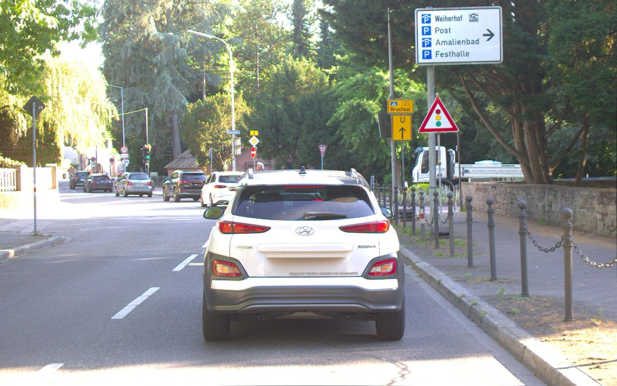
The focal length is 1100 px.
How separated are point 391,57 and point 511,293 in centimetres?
2208

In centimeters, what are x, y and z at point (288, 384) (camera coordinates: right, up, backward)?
(-13, -141, -800)

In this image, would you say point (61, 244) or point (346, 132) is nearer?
point (61, 244)

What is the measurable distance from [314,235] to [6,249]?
46.3 ft

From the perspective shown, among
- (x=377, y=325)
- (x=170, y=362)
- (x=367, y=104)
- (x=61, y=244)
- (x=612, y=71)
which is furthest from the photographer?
(x=367, y=104)

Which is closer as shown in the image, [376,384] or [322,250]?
[376,384]

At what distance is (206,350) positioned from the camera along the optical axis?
9.52 m

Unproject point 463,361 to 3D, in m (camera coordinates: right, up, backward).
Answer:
(1.28, -1.40, -9.00)

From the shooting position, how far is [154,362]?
8963mm

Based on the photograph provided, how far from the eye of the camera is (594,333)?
378 inches

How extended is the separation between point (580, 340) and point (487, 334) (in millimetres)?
1487

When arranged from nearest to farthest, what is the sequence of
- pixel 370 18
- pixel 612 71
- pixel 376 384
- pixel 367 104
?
pixel 376 384, pixel 612 71, pixel 370 18, pixel 367 104

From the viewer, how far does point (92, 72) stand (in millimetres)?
42032

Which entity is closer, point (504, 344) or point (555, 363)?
point (555, 363)

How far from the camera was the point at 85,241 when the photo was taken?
86.5 feet

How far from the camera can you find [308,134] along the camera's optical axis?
6993 centimetres

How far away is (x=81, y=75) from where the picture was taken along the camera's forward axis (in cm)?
4168

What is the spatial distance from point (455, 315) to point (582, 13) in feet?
42.7

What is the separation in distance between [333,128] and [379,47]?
112ft

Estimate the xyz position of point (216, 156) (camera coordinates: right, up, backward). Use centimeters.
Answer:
(-637, 227, -7758)

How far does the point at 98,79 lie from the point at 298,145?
29665mm

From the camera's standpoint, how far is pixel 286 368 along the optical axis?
28.4ft

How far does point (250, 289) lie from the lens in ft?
30.4
